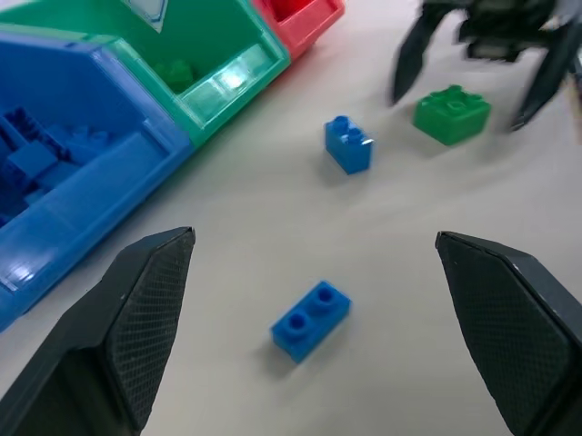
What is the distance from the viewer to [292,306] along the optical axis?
15.5 cm

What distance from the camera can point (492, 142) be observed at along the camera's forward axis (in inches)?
8.94

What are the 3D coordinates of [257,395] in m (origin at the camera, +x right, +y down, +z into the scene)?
(-0.012, 0.064, 0.129)

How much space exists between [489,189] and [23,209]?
0.874ft

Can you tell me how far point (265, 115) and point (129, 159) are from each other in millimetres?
123

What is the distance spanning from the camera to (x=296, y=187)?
0.21 m

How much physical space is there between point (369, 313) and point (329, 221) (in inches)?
2.33

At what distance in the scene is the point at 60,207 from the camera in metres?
0.16

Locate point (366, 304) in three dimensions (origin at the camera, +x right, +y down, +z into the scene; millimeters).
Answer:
(32, 36, 151)

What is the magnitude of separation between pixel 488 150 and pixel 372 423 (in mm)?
181

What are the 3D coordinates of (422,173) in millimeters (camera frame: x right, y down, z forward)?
(78, -28, 213)

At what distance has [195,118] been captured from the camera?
0.21 meters

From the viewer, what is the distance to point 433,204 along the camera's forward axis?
0.19m

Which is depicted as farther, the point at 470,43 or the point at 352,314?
the point at 470,43

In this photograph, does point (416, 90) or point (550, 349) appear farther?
point (416, 90)

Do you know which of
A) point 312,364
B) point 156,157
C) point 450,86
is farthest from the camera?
point 450,86

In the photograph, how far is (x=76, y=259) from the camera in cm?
15.8

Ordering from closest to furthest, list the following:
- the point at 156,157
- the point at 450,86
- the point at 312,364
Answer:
the point at 312,364
the point at 156,157
the point at 450,86

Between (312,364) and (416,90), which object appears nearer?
(312,364)

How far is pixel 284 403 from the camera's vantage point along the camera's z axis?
0.414ft

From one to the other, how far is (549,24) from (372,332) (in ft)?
0.76

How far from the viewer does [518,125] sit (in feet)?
0.70
